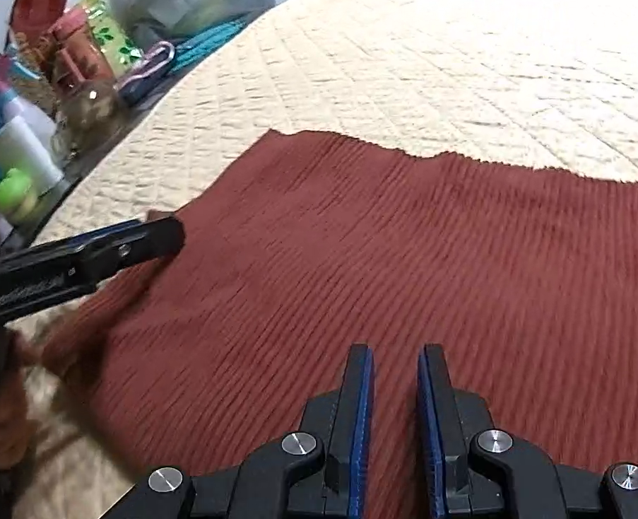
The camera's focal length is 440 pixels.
Judging by depth only, is pixel (188, 160) nearer to the viewer than pixel (150, 100)? Yes or no?
Yes.
What's the depth to pixel (499, 396)?
Depth: 11.6 centimeters.
Can you tell how far pixel (360, 116) is from the camera?
Depth: 28.9 centimeters.
